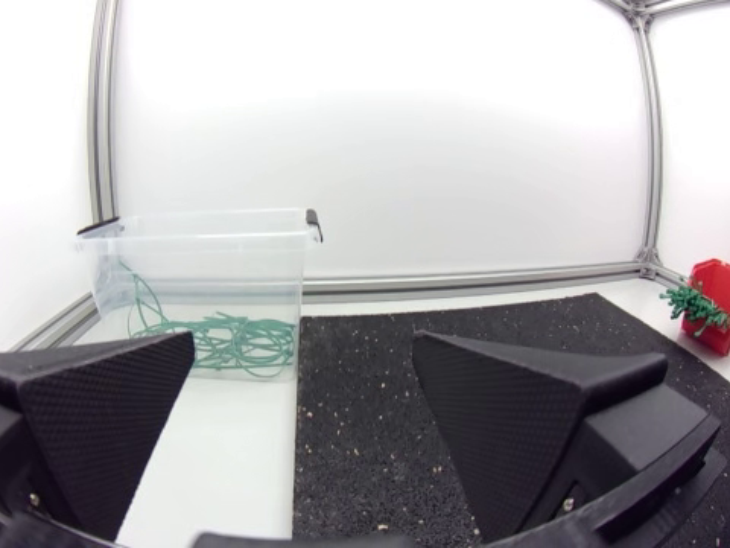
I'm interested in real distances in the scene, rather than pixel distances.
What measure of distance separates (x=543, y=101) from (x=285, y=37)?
1.797 ft

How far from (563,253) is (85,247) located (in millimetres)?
890

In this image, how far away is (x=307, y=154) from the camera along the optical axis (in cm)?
57.2

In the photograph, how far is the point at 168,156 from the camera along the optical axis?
0.53 meters

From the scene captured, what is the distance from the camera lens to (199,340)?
33.3 centimetres

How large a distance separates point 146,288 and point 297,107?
406 mm

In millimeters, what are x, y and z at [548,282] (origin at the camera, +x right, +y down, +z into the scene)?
(409, 25, 689)

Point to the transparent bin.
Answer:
[212, 282]

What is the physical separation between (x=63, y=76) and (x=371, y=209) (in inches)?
23.95

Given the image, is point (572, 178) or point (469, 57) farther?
point (572, 178)

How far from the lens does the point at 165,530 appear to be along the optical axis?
0.539 ft

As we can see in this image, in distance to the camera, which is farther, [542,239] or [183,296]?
[542,239]

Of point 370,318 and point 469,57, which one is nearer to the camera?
point 370,318

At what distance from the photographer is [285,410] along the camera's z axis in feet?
1.06

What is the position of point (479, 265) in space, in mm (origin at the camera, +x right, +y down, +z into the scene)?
(241, -14, 693)

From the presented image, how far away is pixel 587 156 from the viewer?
0.67 m

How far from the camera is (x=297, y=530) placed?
184 mm

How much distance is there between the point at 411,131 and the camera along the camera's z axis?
58.9 cm
